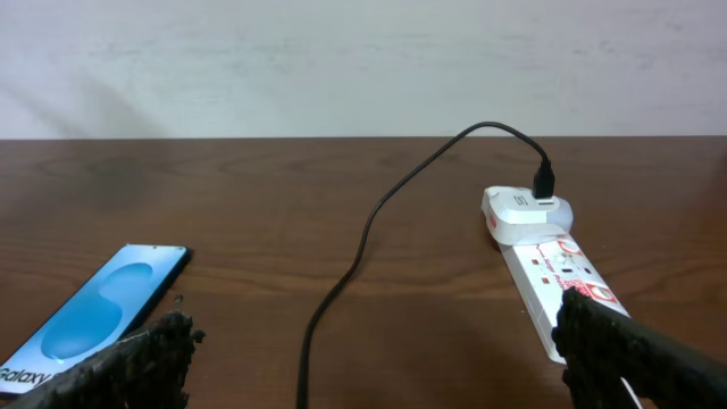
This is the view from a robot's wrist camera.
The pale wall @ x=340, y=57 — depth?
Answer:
Approx. 21.4 inches.
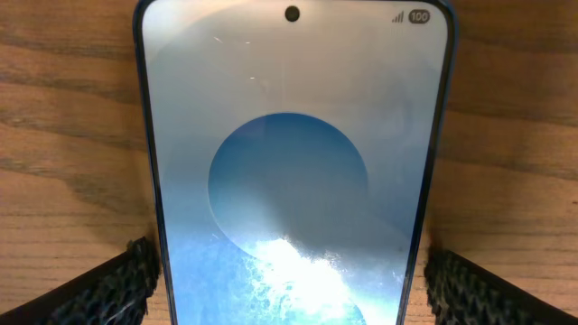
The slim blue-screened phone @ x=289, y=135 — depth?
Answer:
Approx. 2.9 inches.
